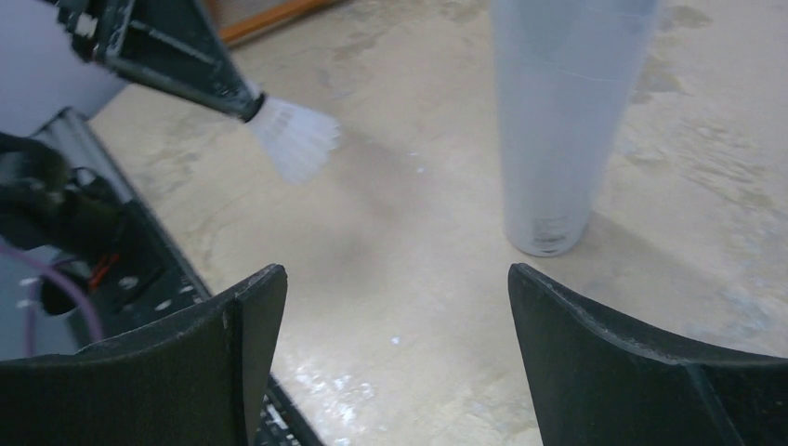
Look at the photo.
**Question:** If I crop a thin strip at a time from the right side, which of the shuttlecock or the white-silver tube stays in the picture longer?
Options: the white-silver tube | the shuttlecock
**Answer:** the shuttlecock

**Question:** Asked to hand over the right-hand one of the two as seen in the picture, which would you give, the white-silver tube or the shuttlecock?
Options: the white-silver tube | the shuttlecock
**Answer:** the white-silver tube

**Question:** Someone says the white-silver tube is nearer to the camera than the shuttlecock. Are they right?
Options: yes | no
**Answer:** yes

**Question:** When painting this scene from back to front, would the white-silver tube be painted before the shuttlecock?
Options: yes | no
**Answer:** no

